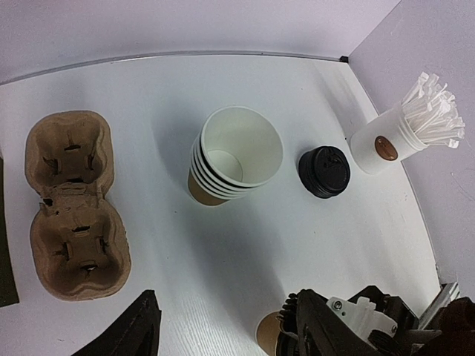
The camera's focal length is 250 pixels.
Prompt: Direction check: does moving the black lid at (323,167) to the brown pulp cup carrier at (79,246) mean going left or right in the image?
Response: Left

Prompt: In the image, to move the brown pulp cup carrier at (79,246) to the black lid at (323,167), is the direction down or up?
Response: Up

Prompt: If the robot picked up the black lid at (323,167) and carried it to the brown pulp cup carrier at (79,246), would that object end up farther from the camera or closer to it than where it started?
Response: Closer

